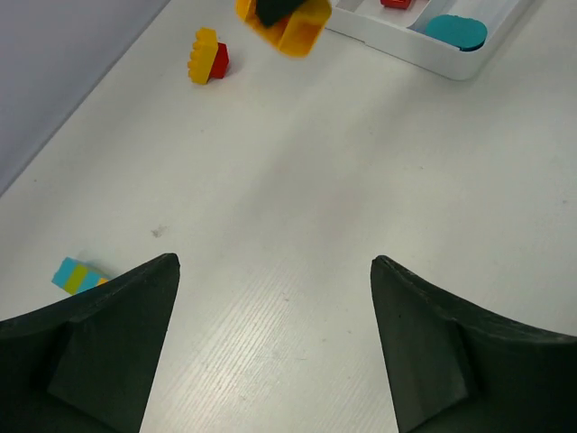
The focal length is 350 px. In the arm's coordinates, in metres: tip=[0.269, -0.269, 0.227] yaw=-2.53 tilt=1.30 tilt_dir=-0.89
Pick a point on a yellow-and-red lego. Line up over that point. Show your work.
Yellow-and-red lego: at (207, 57)
Where the gripper would land: (331, 323)
Error right in the image ≈ -0.133 m
Error up in the image ≈ 0.318 m
Image right, in the arm's axes = (cos(yaw), sin(yaw)) = (cos(-2.53), sin(-2.53)) = (-0.819, -0.574)
Image up, in the arm's axes = (-sin(yaw), cos(yaw)) = (0.574, -0.819)
Move = error right × image right + error up × image up = -0.133 × (-0.819, -0.574) + 0.318 × (0.574, -0.819) = (0.291, -0.184) m
New position = tip + move = (0.269, -0.269) + (0.291, -0.184) = (0.560, -0.453) m
Length of the move = √(0.291² + (-0.184)²) = 0.344 m
Lined up already (within 0.02 m)? 0.344 ≥ 0.02, so no
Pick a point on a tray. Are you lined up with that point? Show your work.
Tray: at (396, 50)
Where the gripper would land: (331, 323)
Error right in the image ≈ 0.091 m
Error up in the image ≈ 0.301 m
Image right, in the arm's axes = (cos(yaw), sin(yaw)) = (cos(-2.53), sin(-2.53)) = (-0.819, -0.574)
Image up, in the arm's axes = (-sin(yaw), cos(yaw)) = (0.574, -0.819)
Move = error right × image right + error up × image up = 0.091 × (-0.819, -0.574) + 0.301 × (0.574, -0.819) = (0.098, -0.299) m
New position = tip + move = (0.269, -0.269) + (0.098, -0.299) = (0.367, -0.568) m
Length of the move = √(0.098² + (-0.299)²) = 0.315 m
Lined up (within 0.02 m)? 0.315 ≥ 0.02, so no
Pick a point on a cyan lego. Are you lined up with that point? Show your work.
Cyan lego: at (455, 32)
Where the gripper would land: (331, 323)
Error right in the image ≈ 0.150 m
Error up in the image ≈ 0.289 m
Image right, in the arm's axes = (cos(yaw), sin(yaw)) = (cos(-2.53), sin(-2.53)) = (-0.819, -0.574)
Image up, in the arm's axes = (-sin(yaw), cos(yaw)) = (0.574, -0.819)
Move = error right × image right + error up × image up = 0.150 × (-0.819, -0.574) + 0.289 × (0.574, -0.819) = (0.043, -0.323) m
New position = tip + move = (0.269, -0.269) + (0.043, -0.323) = (0.312, -0.592) m
Length of the move = √(0.043² + (-0.323)²) = 0.326 m
Lined up (within 0.02 m)? 0.326 ≥ 0.02, so no
